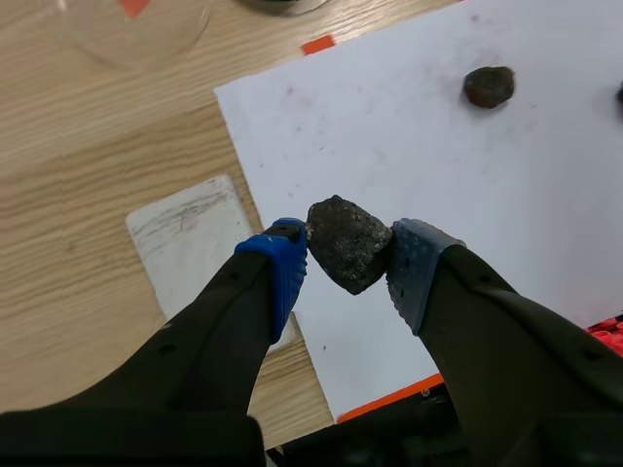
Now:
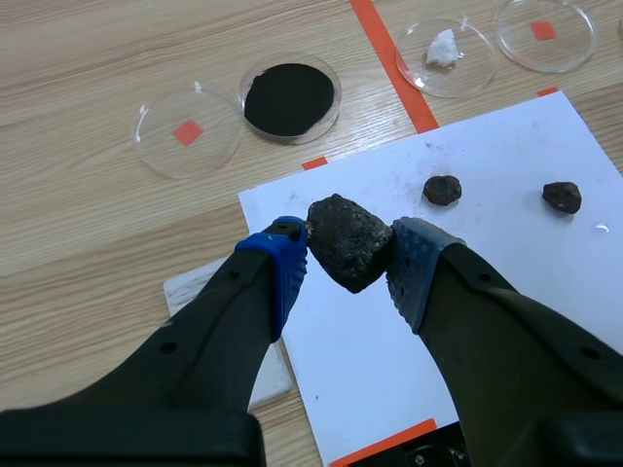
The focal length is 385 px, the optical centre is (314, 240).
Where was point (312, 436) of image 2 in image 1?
[320, 387]
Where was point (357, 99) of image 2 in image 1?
out of view
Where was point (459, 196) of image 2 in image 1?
[511, 93]
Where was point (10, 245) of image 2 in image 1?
out of view
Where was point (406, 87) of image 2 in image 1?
out of view
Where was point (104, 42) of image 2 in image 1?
out of view
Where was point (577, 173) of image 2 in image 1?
out of view
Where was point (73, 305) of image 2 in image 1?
[14, 245]
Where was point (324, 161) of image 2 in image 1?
[331, 42]
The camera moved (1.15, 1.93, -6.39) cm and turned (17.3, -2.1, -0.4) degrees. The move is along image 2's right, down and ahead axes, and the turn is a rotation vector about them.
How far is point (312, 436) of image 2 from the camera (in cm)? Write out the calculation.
In image 1: (320, 387)
Lens distortion: small
Corrected for the turn = (320, 387) rotated by (-17.3, 2.1, 0.4) degrees = (335, 543)
Shift in y = 543 - 436 = 107 px
Pixels from centre = 543 - 240 = 303 px
Depth = (focal length * move down - pixels from centre * move ahead) / shift = (385 * 1.93 - 303 * (-6.39)) / 107 = (743.05 - (-1936.17)) / 107 = 2679.22 / 107 = 25.0 cm
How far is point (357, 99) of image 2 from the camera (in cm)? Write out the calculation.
In image 1: out of view, so can't triangulate
Estimated depth ~ 33.6 cm
